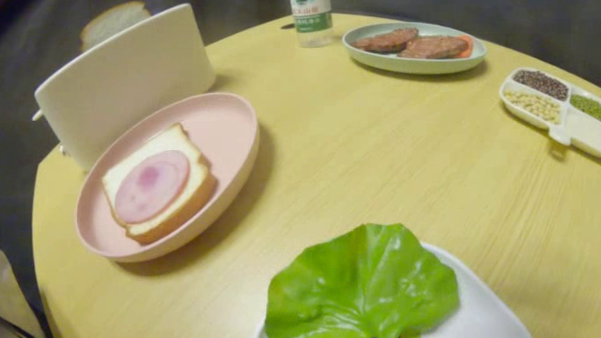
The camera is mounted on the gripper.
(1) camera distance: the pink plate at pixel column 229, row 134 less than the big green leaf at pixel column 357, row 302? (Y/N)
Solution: N
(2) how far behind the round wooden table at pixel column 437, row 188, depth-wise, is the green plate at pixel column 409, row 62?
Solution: approximately 9.9 cm
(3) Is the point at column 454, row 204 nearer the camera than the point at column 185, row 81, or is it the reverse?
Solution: the point at column 454, row 204
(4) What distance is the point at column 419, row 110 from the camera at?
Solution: approximately 29.5 cm
